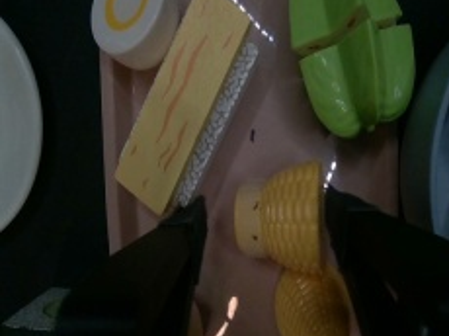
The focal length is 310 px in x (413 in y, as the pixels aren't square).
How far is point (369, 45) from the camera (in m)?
0.131
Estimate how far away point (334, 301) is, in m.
0.151
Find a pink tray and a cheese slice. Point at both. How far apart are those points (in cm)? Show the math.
Pink tray: pixel (143, 223), depth ≈ 17.6 cm
Cheese slice: pixel (180, 96), depth ≈ 14.3 cm
Offset across the image ≈ 5.6 cm
Depth offset = 17.6 - 14.3 = 3.3 cm
Total distance = √(offset across the image² + depth offset²) = √(5.6² + 3.3²) = 6.5 cm
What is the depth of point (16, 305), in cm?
17.9
